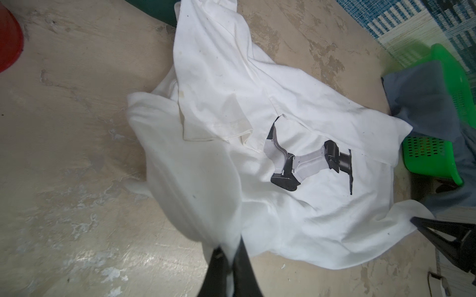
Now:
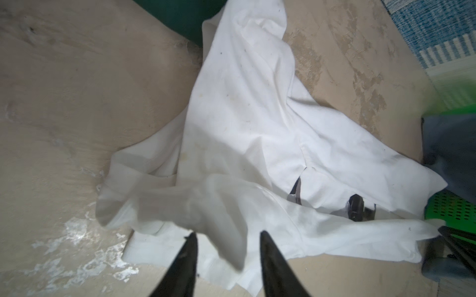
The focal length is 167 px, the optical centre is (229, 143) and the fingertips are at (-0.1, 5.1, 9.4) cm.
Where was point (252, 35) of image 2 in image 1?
[211, 9]
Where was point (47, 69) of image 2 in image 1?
[66, 48]
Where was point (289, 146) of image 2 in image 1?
[259, 98]
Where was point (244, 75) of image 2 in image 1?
[209, 35]
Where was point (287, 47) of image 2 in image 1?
[240, 16]
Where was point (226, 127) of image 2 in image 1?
[205, 79]
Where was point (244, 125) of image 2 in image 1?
[219, 79]
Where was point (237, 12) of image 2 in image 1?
out of view
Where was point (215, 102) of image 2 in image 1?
[192, 58]
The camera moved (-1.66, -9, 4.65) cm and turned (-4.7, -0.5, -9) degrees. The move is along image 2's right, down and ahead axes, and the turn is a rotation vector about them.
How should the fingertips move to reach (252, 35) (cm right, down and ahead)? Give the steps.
Same point in image 1: (211, 9)
Lens distortion: small, but non-square pixels can throw off triangulation
Estimated depth ≈ 16.2 cm
Right of the camera ≈ 2.3 cm
Down from the camera ≈ -9.9 cm
From the fingertips = (right, down, depth) − fingertips = (2.3, -9.9, 16.2) − (-0.1, 5.1, 9.4) = (2.4, -15.0, 6.8) cm
Between the fingers? no
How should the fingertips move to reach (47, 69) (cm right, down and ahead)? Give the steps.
Same point in image 1: (66, 48)
Lens distortion: small
Without the rotation = (66, 48) rotated by (4.7, 0.5, 9) degrees = (78, 4)
Disparity in y = 4 − 69 = -65 px
Pixels from centre = 4 − 143 = -139 px
Depth = (focal length × move down − pixels from centre × move ahead) / disparity = (167 × (-9) − (-139) × 4.65) / (-65) = (-1503 − (-646.35)) / (-65) = -856.65 / (-65) = 13.2 cm
Right of the camera ≈ -14.5 cm
Down from the camera ≈ -5.5 cm
From the fingertips = (right, down, depth) − fingertips = (-14.5, -5.5, 13.2) − (-0.1, 5.1, 9.4) = (-14.4, -10.6, 3.8) cm
Between the fingers? no
